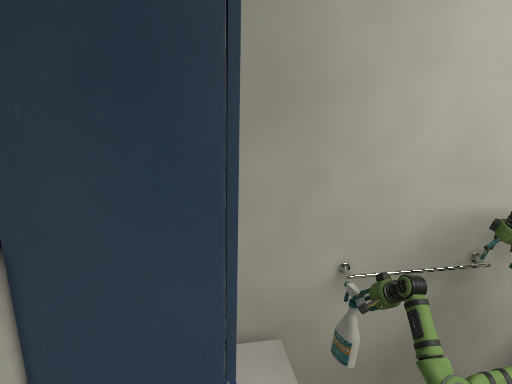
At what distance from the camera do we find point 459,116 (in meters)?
1.585

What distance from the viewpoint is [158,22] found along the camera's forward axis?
1.806ft

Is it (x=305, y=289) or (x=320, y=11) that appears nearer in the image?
(x=320, y=11)

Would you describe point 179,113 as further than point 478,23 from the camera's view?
No

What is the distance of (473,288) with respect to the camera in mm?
1882

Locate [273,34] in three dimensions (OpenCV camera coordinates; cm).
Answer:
(5.4, -48.4, 135.8)

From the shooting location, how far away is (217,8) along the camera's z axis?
0.559 meters

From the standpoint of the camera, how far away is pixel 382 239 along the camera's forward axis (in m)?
1.701

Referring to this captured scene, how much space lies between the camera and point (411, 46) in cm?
146.0

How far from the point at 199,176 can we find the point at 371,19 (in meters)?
1.036

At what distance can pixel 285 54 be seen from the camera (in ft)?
4.549

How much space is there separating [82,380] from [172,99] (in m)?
0.472

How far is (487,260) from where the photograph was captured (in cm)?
184.4

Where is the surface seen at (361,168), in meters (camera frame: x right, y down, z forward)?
(0.376, -0.084, 1.578)

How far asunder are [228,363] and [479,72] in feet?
4.404

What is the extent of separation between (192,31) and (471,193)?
148.3 centimetres

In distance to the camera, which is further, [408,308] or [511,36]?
[511,36]

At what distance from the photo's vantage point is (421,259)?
69.79 inches

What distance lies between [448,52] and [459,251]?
2.609ft

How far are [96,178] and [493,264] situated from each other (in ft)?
5.832

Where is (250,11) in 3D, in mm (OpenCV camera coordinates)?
(-16, -540, 1322)

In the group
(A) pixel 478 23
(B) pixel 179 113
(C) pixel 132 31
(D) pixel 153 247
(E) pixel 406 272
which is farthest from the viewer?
(E) pixel 406 272

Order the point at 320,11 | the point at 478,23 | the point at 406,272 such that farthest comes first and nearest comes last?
1. the point at 406,272
2. the point at 478,23
3. the point at 320,11
